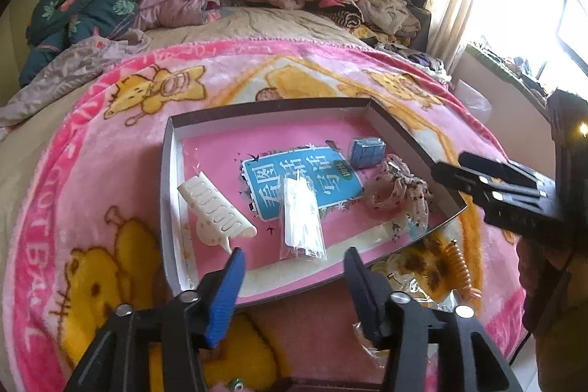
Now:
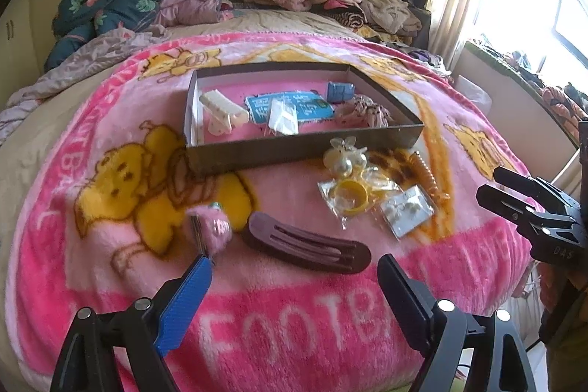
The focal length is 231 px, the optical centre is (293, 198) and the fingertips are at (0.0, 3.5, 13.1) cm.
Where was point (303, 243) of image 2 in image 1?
out of view
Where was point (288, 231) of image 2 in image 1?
out of view
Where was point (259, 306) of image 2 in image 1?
out of view
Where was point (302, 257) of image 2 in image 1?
out of view
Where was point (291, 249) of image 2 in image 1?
out of view
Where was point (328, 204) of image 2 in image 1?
[364, 348]
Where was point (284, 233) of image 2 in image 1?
out of view
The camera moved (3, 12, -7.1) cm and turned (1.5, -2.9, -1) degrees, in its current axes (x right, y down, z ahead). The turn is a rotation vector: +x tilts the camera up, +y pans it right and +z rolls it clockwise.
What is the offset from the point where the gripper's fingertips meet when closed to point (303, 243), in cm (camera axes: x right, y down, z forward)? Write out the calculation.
Match in image 1: out of view, so can't triangulate
Depth by eye ≈ 19.0 cm
Right of the camera = (x - centre x) * depth / focal length = (303 - 293) * 19.0 / 231 = 0.8 cm
Down from the camera = (y - centre y) * depth / focal length = (243 - 198) * 19.0 / 231 = 3.7 cm
From the fingertips = (right, down, depth) - fingertips = (0.8, 3.7, 19.0) - (0.0, 3.5, 13.1) = (0.8, 0.2, 5.9) cm
Between the fingers? no
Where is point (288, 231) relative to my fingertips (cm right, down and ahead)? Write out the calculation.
Match in image 1: out of view, so can't triangulate
Depth by eye ≈ 18.9 cm
Right of the camera = (x - centre x) * depth / focal length = (288 - 293) * 18.9 / 231 = -0.4 cm
Down from the camera = (y - centre y) * depth / focal length = (231 - 198) * 18.9 / 231 = 2.7 cm
From the fingertips = (right, down, depth) - fingertips = (-0.4, 2.7, 18.9) - (0.0, 3.5, 13.1) = (-0.4, -0.8, 5.8) cm
Between the fingers? no
